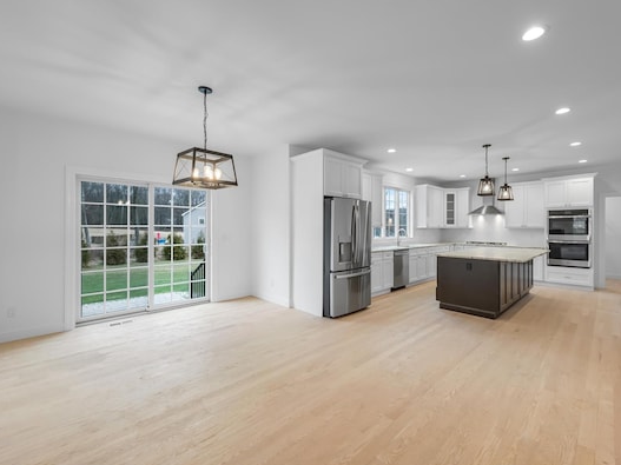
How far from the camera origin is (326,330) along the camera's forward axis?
4.22m

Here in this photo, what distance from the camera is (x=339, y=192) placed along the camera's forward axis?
197 inches

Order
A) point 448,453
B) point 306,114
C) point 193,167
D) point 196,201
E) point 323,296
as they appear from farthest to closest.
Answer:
point 196,201, point 323,296, point 306,114, point 193,167, point 448,453

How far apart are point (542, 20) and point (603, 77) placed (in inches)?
53.0

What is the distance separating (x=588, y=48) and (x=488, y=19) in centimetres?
100

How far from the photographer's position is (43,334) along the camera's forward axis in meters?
4.24

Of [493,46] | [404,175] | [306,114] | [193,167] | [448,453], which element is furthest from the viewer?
[404,175]

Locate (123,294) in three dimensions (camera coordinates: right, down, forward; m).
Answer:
(-2.82, 0.94, 4.99)

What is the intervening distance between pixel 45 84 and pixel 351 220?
12.8 feet

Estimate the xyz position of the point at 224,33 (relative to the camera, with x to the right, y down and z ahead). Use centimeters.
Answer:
(-61, -144, 228)

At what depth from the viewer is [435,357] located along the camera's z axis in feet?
10.7

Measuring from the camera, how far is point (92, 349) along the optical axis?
3.77 meters

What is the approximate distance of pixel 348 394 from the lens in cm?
261

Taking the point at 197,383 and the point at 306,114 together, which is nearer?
the point at 197,383

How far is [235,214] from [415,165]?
396 centimetres

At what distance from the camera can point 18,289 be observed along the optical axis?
4.10m

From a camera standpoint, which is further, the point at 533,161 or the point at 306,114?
the point at 533,161

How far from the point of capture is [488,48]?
2305 mm

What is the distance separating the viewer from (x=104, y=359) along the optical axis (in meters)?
3.47

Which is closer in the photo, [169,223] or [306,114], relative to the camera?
[306,114]

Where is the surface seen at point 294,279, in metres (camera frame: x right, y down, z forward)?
(-0.26, 0.79, 5.35)

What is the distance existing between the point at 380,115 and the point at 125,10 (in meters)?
2.70

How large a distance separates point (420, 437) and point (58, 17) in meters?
3.70
